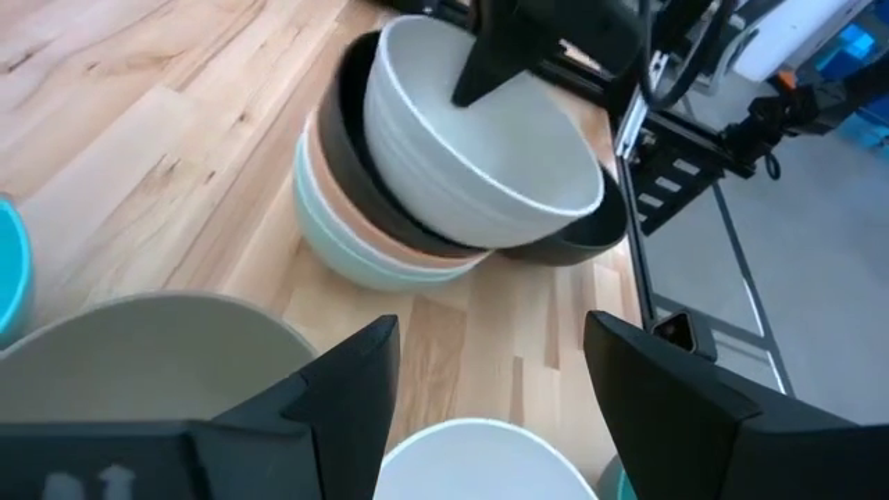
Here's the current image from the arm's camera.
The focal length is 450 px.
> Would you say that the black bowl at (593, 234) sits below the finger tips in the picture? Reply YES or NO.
NO
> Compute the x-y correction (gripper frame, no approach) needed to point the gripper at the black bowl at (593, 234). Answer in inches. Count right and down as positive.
(5.1, 3.0)
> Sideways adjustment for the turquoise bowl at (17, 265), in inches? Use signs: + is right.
-8.2
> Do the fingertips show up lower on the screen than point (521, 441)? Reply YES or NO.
NO
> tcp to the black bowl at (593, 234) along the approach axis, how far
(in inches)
12.7
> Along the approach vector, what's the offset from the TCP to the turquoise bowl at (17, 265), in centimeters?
9.3
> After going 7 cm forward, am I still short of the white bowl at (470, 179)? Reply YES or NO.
YES
